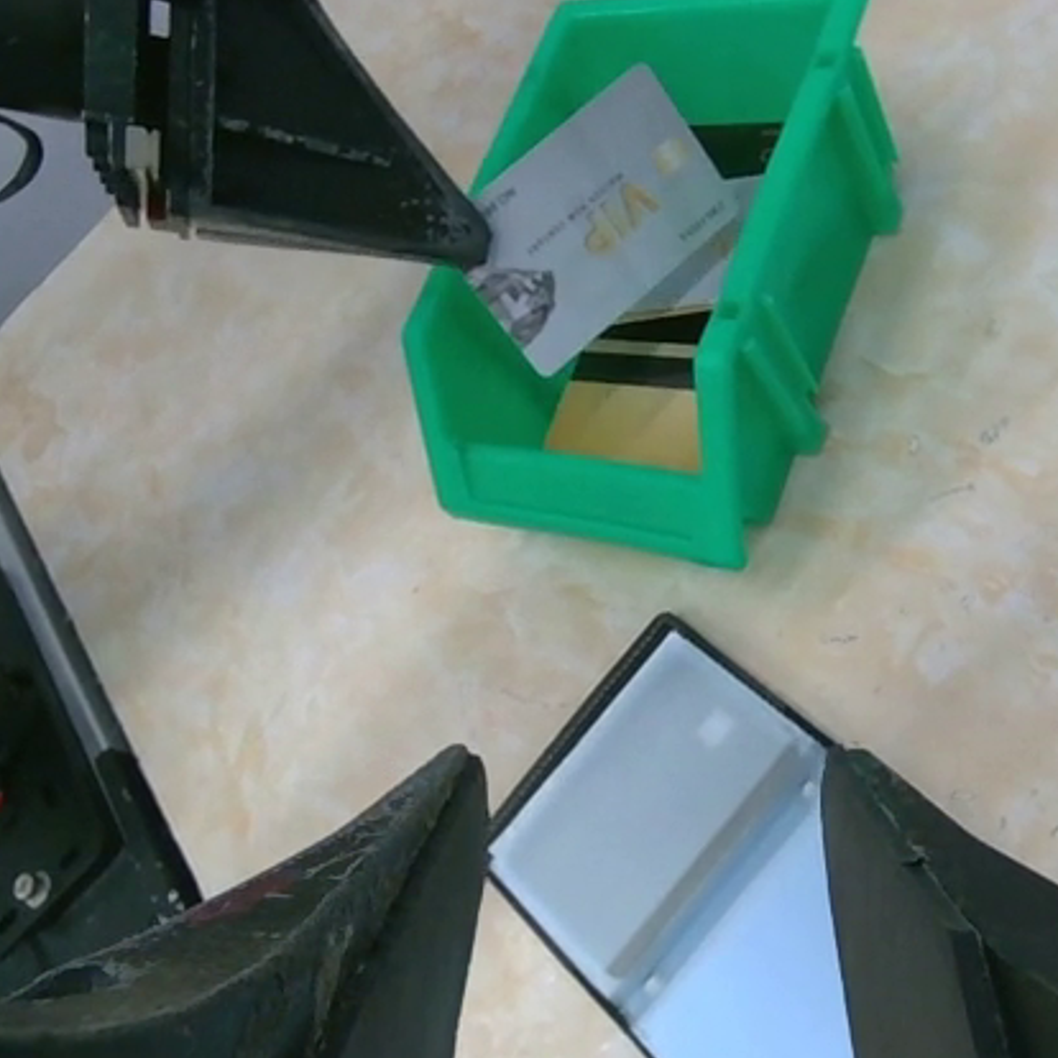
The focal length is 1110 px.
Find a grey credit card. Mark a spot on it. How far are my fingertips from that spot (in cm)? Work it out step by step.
Where the fingertips would meet: pixel (658, 768), depth ≈ 14.9 cm
Grey credit card: pixel (609, 210), depth ≈ 33.4 cm
Forward = object depth − fingertip depth = 33.4 − 14.9 = 18.5 cm
Right of the fingertips ≈ -2.0 cm
Down from the fingertips ≈ -14.3 cm
Distance = √(forward² + right² + down²) = √(18.5² + (-2.0)² + (-14.3)²) = 23.5 cm
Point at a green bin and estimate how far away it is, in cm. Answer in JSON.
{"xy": [757, 60], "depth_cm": 37.0}
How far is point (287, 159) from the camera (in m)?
0.288
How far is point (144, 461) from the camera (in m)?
0.520
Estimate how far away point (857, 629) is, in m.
0.340
